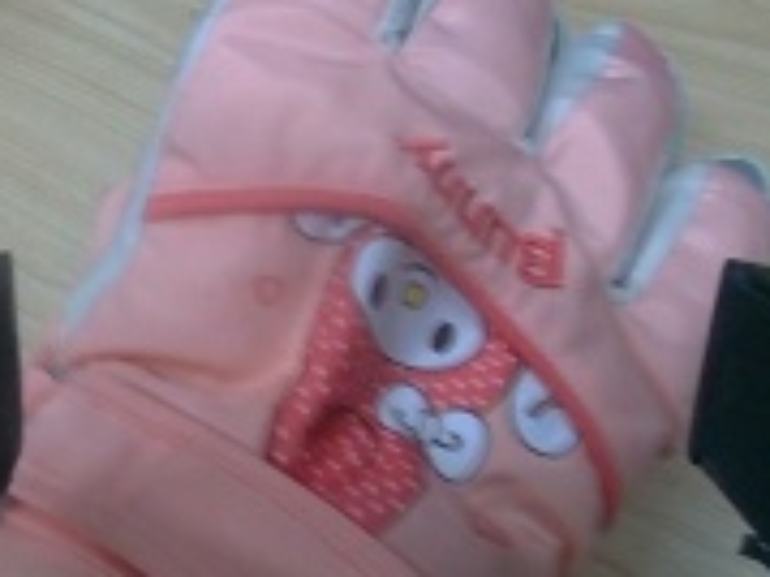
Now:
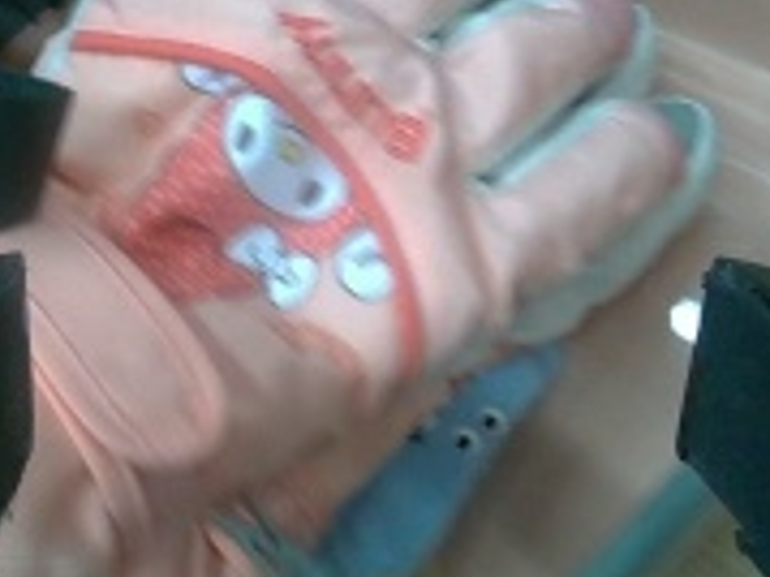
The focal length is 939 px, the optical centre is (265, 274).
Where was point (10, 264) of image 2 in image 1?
on the gripper
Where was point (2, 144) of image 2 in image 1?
moved
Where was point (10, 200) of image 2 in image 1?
moved
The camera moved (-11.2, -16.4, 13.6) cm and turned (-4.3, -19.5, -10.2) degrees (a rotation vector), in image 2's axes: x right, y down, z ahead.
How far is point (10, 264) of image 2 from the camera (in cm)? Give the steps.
Same point in image 1: it moves with the camera, so can't triangulate
Depth ~ 9.3 cm
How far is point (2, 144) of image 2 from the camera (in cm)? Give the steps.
Same point in image 1: it moved, so can't triangulate
Depth ~ 12.6 cm
